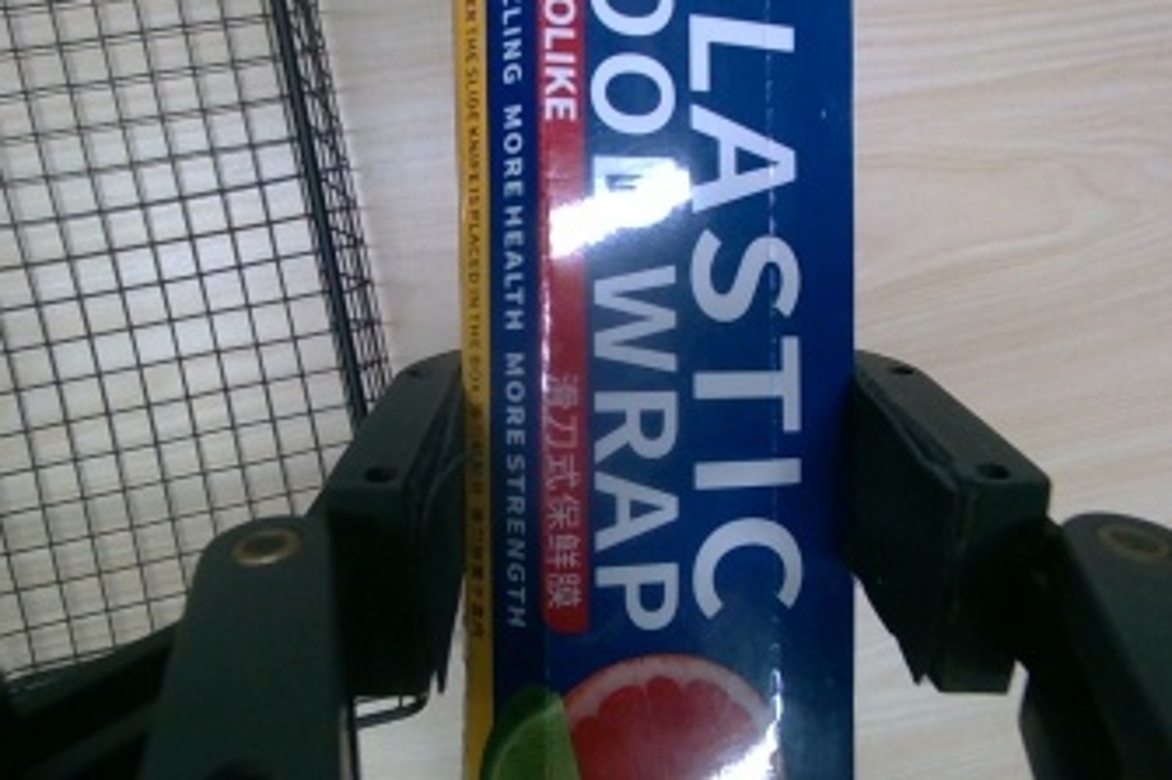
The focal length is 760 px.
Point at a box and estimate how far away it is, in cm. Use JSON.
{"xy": [655, 54], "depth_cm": 8.7}
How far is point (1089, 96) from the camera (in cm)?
28.5
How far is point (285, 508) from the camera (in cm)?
26.0
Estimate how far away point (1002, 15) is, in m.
0.278
